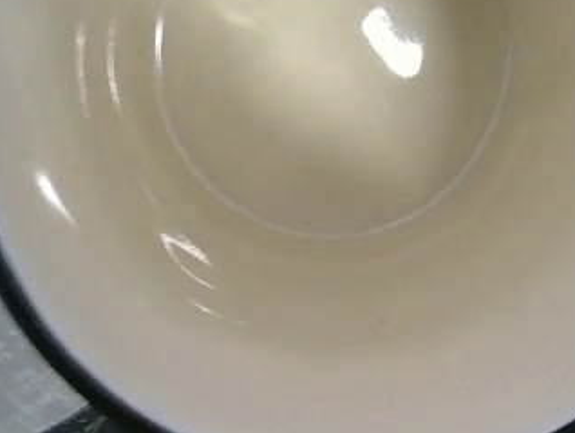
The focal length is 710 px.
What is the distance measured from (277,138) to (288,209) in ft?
0.048

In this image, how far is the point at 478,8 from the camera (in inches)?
5.44

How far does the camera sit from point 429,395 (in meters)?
0.082

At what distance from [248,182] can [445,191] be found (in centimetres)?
4.0

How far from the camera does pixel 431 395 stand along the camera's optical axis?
8.2cm

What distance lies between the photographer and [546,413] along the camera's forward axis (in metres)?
0.077

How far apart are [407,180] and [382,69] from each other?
0.023 meters

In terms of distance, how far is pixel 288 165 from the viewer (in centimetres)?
14.9

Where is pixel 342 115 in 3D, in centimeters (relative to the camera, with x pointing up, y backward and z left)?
(2.1, -14.8, -1.1)

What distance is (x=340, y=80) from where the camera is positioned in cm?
14.7

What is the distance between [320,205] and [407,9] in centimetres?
4.2

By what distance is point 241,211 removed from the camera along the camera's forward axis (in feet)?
0.470

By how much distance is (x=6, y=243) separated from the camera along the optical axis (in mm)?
78

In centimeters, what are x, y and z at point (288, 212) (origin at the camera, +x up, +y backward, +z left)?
(0.1, -14.8, 0.0)

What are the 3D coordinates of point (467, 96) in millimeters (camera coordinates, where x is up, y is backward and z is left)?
(24, -144, -36)

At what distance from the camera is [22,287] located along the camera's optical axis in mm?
78
